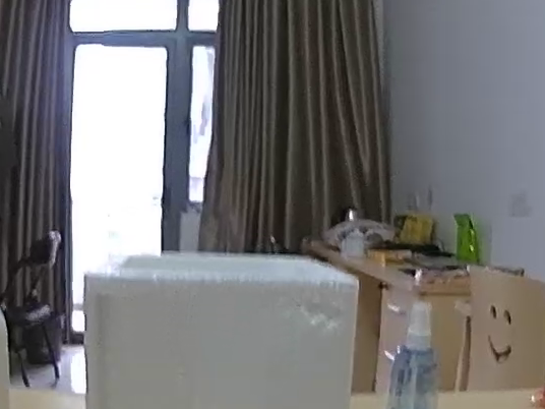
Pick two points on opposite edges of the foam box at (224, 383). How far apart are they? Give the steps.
Real size ≈ 17.0 cm
Edge pixels: (85, 380), (352, 387)
Size in the image = √((352 − 85)² + (387 − 380)²) = 267 px
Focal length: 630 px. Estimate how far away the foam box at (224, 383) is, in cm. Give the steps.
Depth = focal length × real size / size in the image = 630 × 17.0 / 267 = 40.1 cm
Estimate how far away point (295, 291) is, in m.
0.383
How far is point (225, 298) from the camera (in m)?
0.382
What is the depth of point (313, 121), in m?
3.719
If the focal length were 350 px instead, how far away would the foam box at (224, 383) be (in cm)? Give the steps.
Depth = focal length × real size / size in the image = 350 × 17.0 / 267 = 22.3 cm
